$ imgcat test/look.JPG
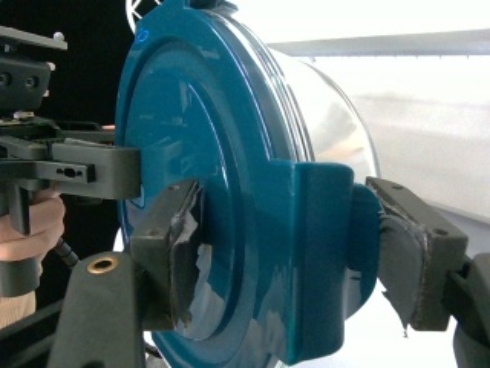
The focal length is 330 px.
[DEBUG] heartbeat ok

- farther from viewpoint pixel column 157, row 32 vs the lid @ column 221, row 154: Pixel column 157, row 32
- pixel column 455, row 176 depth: 27.9 centimeters
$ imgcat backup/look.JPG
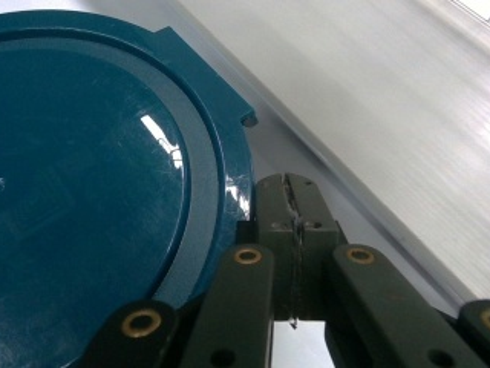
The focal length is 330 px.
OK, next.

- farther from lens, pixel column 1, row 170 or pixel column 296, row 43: Pixel column 296, row 43
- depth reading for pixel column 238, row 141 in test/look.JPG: 8.4 centimeters
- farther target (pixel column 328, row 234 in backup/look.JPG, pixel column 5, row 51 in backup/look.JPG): Pixel column 5, row 51 in backup/look.JPG
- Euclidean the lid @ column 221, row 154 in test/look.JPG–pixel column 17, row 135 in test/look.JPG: 16.3 centimeters
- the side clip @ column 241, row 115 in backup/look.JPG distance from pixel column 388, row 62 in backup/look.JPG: 13.5 centimeters
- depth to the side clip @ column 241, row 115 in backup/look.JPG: 10.6 centimeters
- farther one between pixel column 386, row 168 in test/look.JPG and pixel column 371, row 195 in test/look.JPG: Pixel column 386, row 168 in test/look.JPG
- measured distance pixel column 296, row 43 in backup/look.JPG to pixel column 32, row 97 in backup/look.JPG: 14.8 centimeters
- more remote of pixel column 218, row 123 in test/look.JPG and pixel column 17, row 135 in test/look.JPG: Pixel column 17, row 135 in test/look.JPG
